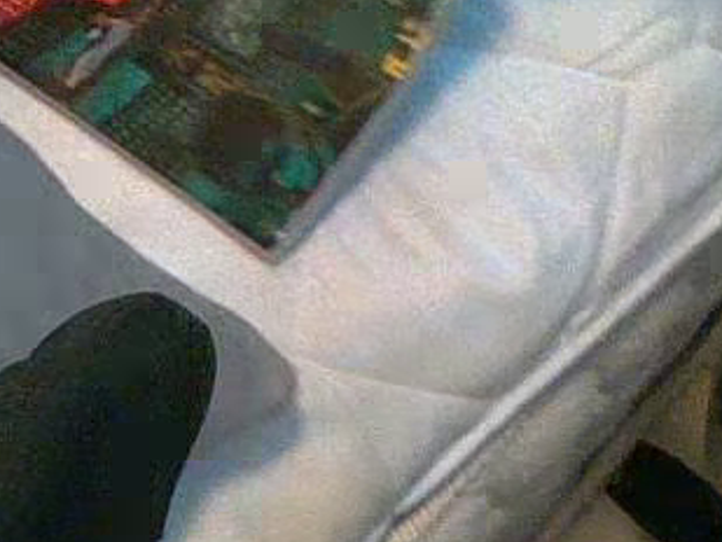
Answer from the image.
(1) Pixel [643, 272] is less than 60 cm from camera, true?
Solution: Yep
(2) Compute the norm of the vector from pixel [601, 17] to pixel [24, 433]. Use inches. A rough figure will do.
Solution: 12 in
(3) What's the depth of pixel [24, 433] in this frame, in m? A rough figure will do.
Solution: 0.07 m
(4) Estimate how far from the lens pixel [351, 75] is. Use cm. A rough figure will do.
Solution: 30 cm
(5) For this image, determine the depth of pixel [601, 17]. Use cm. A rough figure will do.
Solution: 34 cm
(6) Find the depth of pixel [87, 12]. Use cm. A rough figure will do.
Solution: 31 cm
